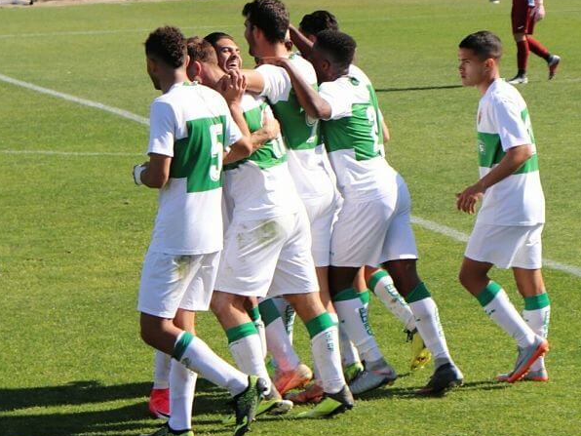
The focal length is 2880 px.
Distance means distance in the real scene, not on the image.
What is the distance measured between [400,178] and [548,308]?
3.67ft

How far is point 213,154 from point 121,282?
7069 millimetres

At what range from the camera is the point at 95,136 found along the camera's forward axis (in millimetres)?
33384

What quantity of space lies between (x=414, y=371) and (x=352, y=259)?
3.43 ft

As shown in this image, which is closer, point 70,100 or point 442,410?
point 442,410

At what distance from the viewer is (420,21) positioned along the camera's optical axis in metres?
62.6

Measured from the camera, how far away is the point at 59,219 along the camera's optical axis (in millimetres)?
24591

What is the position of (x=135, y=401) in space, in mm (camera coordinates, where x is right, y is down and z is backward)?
(-827, 975, -15317)

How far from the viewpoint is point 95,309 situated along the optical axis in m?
18.9

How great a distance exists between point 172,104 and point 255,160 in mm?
1234

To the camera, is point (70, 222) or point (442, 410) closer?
point (442, 410)

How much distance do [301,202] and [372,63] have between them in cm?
3221

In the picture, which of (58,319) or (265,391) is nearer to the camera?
(265,391)

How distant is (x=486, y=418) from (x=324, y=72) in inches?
90.5

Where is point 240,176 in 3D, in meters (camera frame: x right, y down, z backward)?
(-0.25, -0.21, -14.27)

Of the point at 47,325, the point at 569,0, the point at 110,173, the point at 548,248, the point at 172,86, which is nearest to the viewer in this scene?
the point at 172,86

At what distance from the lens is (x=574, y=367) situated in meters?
15.7

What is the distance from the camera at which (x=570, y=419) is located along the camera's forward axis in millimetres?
13960

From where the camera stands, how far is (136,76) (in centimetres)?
4525

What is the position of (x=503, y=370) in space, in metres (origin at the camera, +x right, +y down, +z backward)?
(1.17, 0.84, -15.83)

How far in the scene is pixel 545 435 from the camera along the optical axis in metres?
13.5

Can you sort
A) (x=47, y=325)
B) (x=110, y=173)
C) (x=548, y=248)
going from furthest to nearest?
1. (x=110, y=173)
2. (x=548, y=248)
3. (x=47, y=325)

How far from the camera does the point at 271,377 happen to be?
15.8 m
